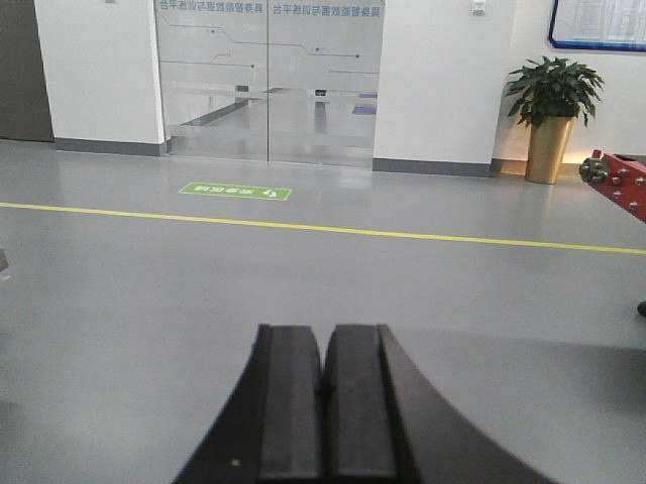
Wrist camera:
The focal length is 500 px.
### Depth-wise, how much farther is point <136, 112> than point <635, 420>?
about 9.1 feet

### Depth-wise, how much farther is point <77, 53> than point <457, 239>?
about 4.5 feet

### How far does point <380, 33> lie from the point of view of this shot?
about 12.6 feet

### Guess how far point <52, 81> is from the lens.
about 13.9 feet

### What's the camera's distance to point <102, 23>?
about 13.2 feet

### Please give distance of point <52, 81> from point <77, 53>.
about 1.1 feet

